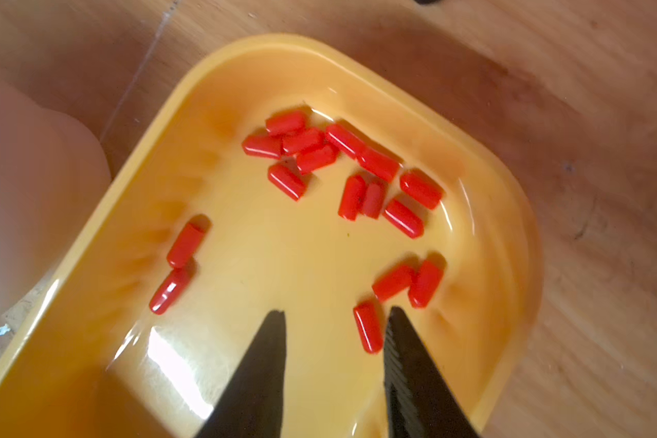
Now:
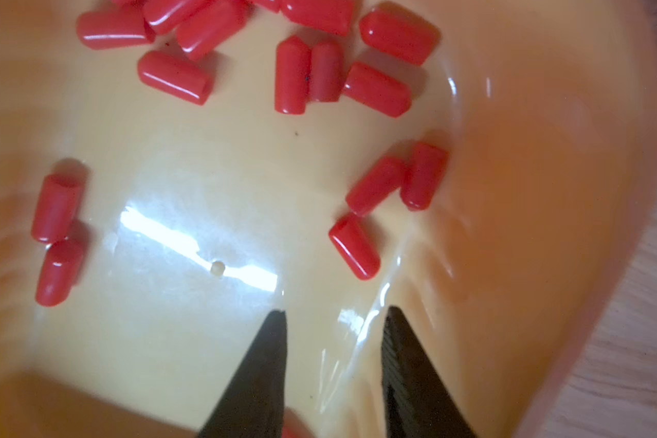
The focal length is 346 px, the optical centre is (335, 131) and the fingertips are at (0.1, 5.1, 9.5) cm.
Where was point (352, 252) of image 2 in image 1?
[366, 329]
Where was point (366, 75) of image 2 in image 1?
[397, 207]
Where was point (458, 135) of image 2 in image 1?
[449, 260]
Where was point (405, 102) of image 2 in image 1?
[419, 229]
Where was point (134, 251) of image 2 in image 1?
[219, 289]
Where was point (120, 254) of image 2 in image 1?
[209, 289]
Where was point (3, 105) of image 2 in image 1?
[189, 173]
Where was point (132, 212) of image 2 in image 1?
[228, 260]
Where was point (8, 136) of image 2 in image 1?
[181, 190]
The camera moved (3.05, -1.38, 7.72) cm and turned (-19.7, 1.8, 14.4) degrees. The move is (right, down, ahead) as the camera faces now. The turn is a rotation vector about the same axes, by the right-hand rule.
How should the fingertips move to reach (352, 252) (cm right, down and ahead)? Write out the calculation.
In image 1: (366, 329)
Lens distortion: small, but non-square pixels can throw off triangulation
Depth by eye ≈ 13.2 cm
Right of the camera ≈ 0.6 cm
Down from the camera ≈ 4.3 cm
Offset = (right, down, depth) − fingertips = (0.6, 4.3, 13.2) − (0.1, 5.1, 9.5) = (0.5, -0.8, 3.7) cm
Between the fingers? no
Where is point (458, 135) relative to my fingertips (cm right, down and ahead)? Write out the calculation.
In image 1: (449, 260)
Lens distortion: small, but non-square pixels can throw off triangulation
Depth by eye ≈ 12.6 cm
Right of the camera = (x − centre x) × depth / focal length = (458 − 335) × 12.6 / 346 = 4.5 cm
Down from the camera = (y − centre y) × depth / focal length = (135 − 131) × 12.6 / 346 = 0.1 cm
Offset = (right, down, depth) − fingertips = (4.5, 0.1, 12.6) − (0.1, 5.1, 9.5) = (4.4, -5.0, 3.1) cm
Between the fingers? no
